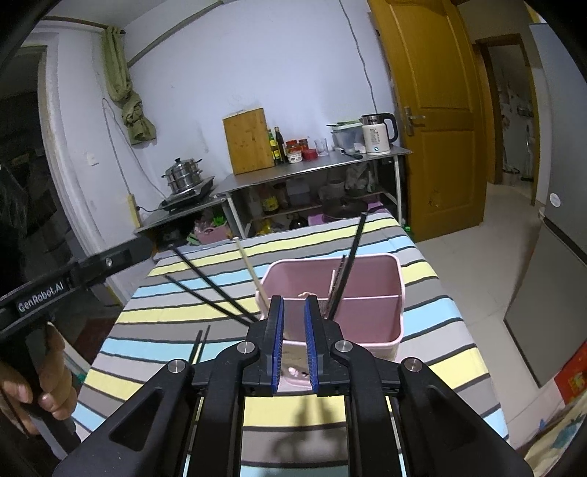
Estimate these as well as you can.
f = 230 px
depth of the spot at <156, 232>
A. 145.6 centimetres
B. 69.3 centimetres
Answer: A. 145.6 centimetres
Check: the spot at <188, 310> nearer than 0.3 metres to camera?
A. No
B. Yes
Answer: A. No
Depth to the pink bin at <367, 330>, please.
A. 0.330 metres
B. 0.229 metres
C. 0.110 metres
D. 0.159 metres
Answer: B. 0.229 metres
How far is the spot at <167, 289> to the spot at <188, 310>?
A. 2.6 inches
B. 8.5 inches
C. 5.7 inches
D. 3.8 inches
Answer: C. 5.7 inches
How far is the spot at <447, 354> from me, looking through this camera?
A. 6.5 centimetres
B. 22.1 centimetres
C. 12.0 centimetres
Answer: B. 22.1 centimetres
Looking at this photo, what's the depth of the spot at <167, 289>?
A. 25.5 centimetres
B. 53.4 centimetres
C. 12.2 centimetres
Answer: B. 53.4 centimetres
